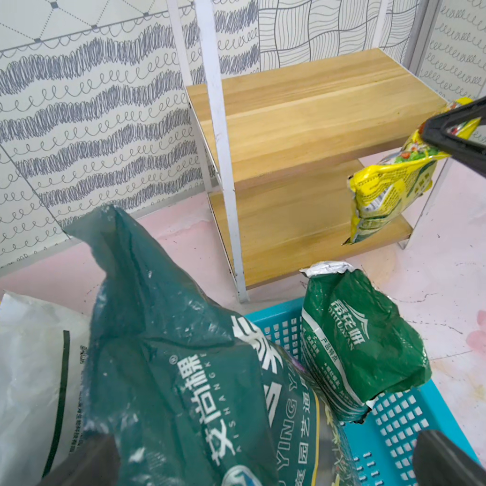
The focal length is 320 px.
Sideways, where's the yellow bag @ <385, 186> compared to the fingertips? Reply in plain English.
=> To line the gripper up with the yellow bag @ <385, 186>, it needs to move 10.4 cm right.
Operator question: is the turquoise plastic basket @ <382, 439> on the right of the gripper?
=> yes
In the gripper's camera frame: up or down to point at the yellow bag @ <385, 186>? Reply in plain English.
=> Judging by the wrist camera, the tool tip reaches alignment with the yellow bag @ <385, 186> by moving up.
Which way, and how far, should the hand shift sideways to be centered on the green bag @ <361, 346>? Reply in plain English.
=> The side offset from the fingertips to the green bag @ <361, 346> works out to 7.4 cm right.
